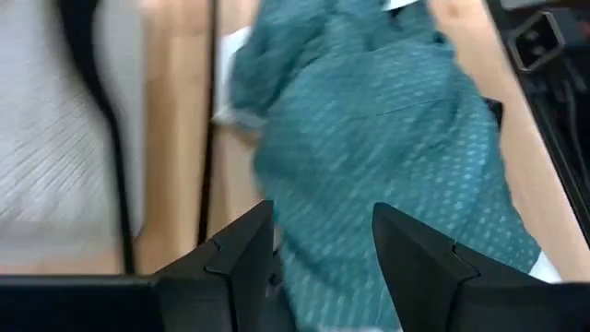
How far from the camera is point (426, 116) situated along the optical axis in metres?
0.201

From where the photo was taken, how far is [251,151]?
11.00 inches

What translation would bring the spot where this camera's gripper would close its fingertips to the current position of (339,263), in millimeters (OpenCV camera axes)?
(17, 42, 82)

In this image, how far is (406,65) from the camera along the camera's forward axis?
211 millimetres

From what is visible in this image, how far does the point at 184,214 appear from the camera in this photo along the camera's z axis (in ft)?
0.852

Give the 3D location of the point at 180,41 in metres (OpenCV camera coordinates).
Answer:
(-0.125, -0.136, 0.316)

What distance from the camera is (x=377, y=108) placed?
0.198m

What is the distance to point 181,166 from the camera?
273 mm

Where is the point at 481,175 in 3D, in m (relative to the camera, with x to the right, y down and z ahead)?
(0.123, 0.005, 0.198)

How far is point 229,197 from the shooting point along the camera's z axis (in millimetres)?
265

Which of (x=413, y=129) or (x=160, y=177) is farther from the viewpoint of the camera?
(x=160, y=177)

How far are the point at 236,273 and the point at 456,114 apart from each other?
205mm

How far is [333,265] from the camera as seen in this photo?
192 millimetres

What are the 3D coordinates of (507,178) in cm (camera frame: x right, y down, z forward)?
(20.0, 0.9, 28.1)

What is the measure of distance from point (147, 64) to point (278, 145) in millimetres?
197

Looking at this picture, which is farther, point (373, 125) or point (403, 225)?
point (373, 125)

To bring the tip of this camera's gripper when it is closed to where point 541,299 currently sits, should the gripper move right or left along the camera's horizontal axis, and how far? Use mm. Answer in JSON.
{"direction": "right", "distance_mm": 24}

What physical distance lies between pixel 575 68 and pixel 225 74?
364 millimetres

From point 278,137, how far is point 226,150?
0.096 metres

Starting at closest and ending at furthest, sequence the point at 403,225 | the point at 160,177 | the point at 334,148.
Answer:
the point at 403,225
the point at 334,148
the point at 160,177

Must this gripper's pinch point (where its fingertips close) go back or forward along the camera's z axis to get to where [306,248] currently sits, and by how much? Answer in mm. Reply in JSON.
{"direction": "forward", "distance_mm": 83}

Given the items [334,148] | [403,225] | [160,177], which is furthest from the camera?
[160,177]

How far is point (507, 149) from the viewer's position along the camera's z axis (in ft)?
0.955

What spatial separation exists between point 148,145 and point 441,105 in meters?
0.250

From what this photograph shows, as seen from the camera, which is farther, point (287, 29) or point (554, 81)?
point (554, 81)

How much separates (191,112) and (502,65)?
33.3 cm

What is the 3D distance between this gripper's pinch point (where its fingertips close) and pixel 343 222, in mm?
85
